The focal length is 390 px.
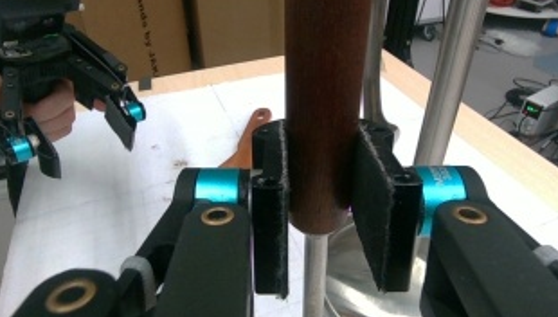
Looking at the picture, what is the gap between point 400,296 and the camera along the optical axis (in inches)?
12.35

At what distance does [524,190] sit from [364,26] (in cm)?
41.5

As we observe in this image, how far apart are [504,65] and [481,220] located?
2.457 m

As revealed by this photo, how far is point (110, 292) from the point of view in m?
0.054

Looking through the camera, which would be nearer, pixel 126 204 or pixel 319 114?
pixel 319 114

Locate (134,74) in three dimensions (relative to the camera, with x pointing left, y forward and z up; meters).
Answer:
(0.574, 1.531, 0.332)

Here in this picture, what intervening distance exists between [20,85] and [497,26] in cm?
293.7

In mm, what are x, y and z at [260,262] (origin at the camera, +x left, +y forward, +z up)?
(4, 80, -21)

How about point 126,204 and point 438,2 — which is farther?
point 438,2

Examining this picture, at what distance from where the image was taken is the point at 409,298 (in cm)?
31.2

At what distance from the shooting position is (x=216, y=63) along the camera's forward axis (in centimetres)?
190.6

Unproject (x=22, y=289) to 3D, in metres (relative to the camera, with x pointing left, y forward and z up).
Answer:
(0.214, 0.330, -0.108)

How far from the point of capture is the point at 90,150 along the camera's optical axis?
476 mm

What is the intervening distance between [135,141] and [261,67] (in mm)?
277

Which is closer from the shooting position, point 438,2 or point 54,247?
point 54,247

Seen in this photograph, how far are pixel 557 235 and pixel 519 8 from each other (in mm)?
2694

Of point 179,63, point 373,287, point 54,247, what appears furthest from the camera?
point 179,63

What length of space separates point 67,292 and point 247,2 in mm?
1898

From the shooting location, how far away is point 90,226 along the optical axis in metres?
0.382

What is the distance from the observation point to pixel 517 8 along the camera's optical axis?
8.138 feet

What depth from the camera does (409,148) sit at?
0.472 metres

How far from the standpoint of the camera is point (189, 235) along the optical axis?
6.3 cm

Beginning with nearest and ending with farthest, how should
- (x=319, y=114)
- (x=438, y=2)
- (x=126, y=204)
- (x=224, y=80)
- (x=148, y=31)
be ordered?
(x=319, y=114) → (x=126, y=204) → (x=224, y=80) → (x=148, y=31) → (x=438, y=2)
